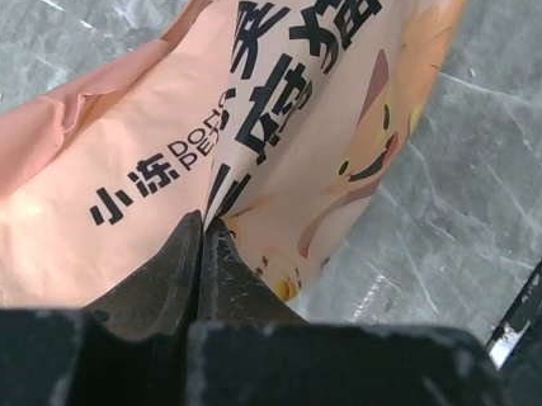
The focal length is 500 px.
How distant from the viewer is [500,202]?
11.54 inches

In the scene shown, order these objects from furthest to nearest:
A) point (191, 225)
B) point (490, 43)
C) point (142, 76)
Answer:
point (490, 43)
point (142, 76)
point (191, 225)

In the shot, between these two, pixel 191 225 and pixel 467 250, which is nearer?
pixel 191 225

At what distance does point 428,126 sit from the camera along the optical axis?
29.5 centimetres

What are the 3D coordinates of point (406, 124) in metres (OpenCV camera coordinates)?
(0.055, -0.032, 0.207)

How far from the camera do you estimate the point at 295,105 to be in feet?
0.432

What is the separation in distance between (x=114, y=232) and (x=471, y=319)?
22.2 cm

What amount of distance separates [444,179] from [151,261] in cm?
23.0

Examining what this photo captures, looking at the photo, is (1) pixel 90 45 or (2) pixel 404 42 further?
(1) pixel 90 45

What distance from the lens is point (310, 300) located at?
30.4 centimetres

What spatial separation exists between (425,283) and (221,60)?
7.31 inches

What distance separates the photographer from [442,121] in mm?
295

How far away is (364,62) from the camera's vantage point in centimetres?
15.5

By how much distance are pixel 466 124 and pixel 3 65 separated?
0.300 meters

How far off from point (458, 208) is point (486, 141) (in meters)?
0.042

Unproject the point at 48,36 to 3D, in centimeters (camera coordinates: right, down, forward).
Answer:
(-14.9, -11.2, 31.5)

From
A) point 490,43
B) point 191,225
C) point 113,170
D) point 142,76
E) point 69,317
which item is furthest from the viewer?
point 490,43

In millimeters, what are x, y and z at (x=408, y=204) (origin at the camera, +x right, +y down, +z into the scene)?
(79, 1, 298)

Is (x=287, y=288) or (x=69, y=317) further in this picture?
(x=287, y=288)

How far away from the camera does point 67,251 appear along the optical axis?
153 mm

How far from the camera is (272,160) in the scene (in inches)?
5.41

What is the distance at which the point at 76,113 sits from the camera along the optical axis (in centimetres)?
16.9

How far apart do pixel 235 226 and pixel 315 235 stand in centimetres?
5.6
